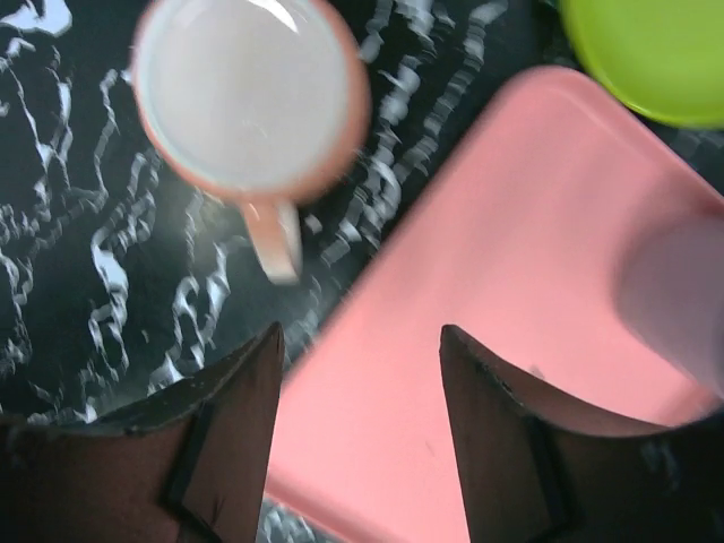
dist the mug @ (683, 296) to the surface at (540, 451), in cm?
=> 18.7 centimetres
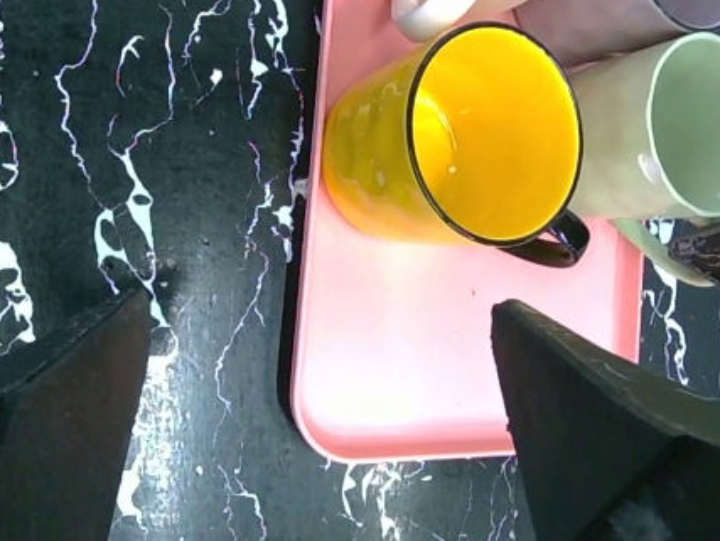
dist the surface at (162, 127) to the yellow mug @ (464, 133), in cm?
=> 14.3 centimetres
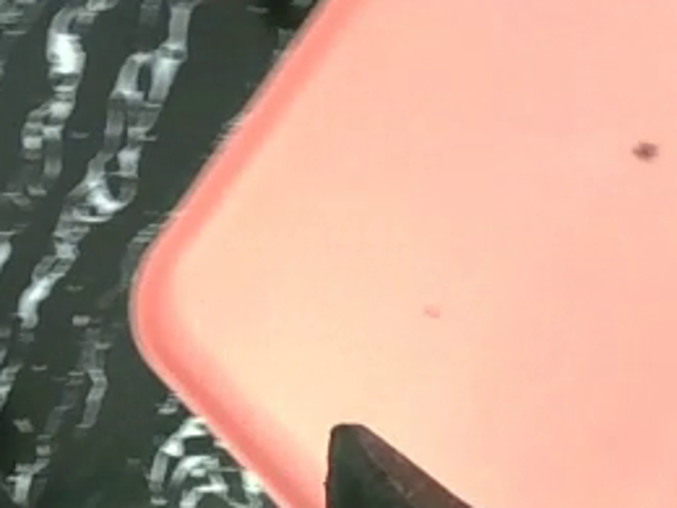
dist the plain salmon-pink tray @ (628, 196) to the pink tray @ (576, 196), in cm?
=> 1.6 centimetres
